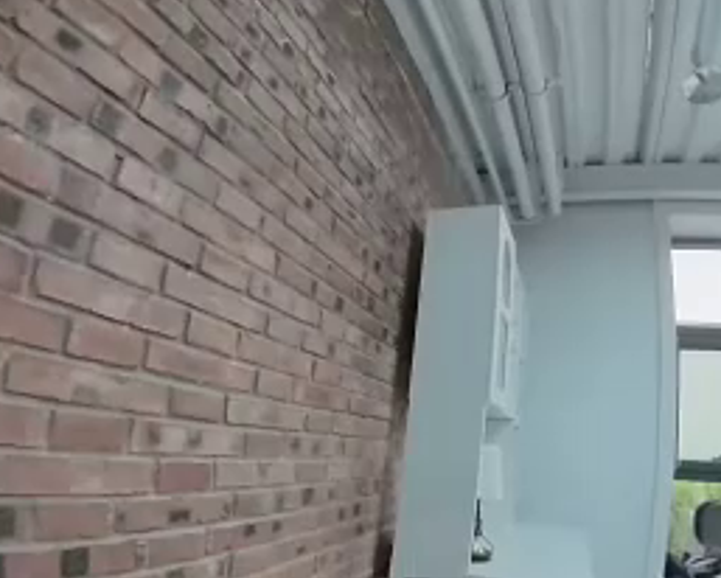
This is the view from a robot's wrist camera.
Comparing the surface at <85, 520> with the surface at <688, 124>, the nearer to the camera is the surface at <85, 520>.
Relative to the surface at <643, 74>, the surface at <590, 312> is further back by 0.47 m.
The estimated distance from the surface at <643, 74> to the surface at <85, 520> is 2.66 m.
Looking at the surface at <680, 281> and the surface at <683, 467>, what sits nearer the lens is the surface at <683, 467>.
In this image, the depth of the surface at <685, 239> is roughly 2.48 m.
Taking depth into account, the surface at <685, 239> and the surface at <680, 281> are 0.32 m apart.
